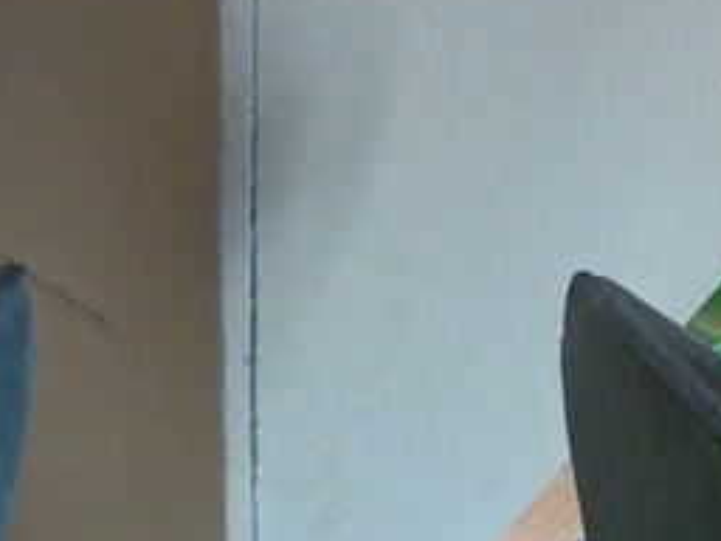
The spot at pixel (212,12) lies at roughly 135 millimeters from the camera.
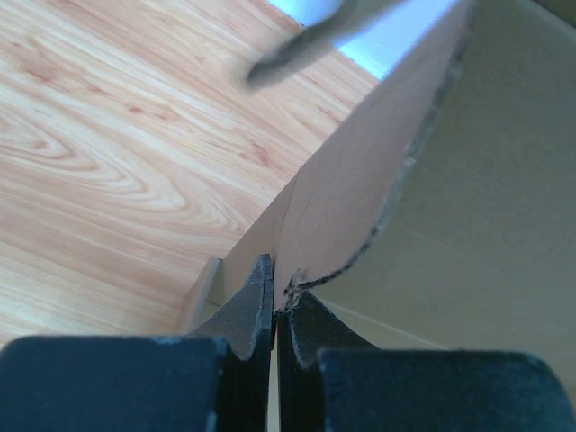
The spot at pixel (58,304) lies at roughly 218 millimeters from the camera.
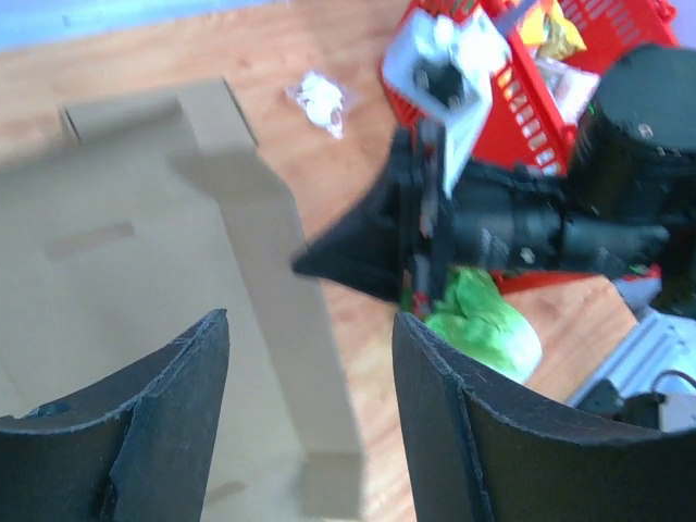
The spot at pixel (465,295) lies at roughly 531 millimeters from the camera.
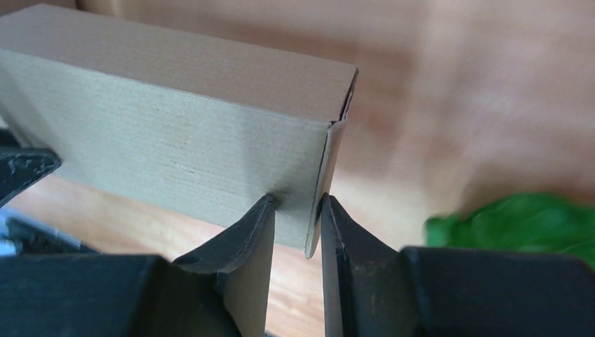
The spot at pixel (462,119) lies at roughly 181 millimeters from the camera.
